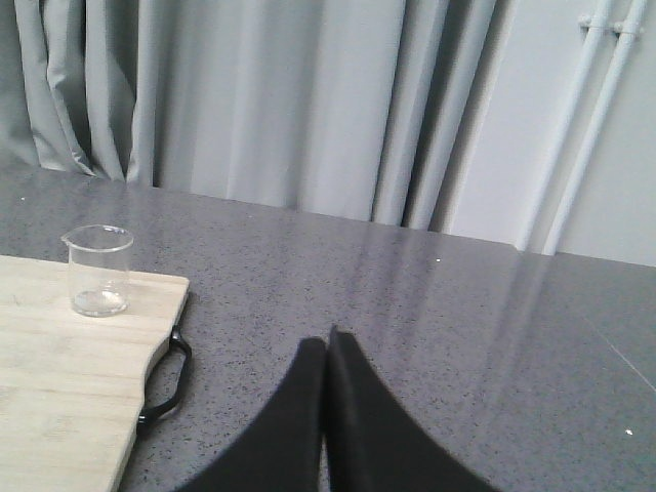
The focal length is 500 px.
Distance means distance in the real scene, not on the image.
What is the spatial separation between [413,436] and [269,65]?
0.704 meters

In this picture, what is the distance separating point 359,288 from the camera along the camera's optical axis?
0.576 metres

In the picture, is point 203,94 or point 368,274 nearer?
point 368,274

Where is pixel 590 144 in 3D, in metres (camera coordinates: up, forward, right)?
(0.133, 0.738, 0.378)

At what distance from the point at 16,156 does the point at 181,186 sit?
239 mm

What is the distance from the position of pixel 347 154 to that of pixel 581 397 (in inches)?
18.13

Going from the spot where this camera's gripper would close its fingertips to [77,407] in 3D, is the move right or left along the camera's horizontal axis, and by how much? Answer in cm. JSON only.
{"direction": "left", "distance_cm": 15.7}

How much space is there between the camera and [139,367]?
0.355 m

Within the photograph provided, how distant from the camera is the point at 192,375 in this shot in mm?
385

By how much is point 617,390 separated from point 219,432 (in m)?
0.369

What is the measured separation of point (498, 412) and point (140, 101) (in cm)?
61.7

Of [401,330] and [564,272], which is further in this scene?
[564,272]

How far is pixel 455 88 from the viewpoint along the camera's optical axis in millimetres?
740

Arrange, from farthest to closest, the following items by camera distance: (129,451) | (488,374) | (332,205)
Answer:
(332,205) > (488,374) > (129,451)

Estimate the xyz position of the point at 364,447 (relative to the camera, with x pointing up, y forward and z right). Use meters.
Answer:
(-0.030, 0.072, 0.005)

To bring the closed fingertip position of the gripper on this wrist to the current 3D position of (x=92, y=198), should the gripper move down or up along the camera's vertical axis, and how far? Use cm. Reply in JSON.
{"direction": "up", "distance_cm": 8.2}

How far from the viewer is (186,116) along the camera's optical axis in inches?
30.23

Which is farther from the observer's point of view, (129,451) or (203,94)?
(203,94)

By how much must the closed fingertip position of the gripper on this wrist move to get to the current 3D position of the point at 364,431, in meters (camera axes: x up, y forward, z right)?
(0.002, -0.041, 0.004)

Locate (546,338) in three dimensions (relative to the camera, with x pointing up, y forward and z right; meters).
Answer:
(-0.112, 0.544, 0.231)

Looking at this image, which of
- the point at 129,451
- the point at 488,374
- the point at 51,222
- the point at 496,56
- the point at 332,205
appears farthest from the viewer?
the point at 332,205

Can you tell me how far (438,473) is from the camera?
6.6 cm

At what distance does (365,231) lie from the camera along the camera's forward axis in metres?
0.762

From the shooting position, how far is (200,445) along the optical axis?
32.4cm

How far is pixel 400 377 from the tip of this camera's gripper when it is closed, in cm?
33.0

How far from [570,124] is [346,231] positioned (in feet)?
1.180

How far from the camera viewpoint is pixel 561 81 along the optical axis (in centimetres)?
72.5
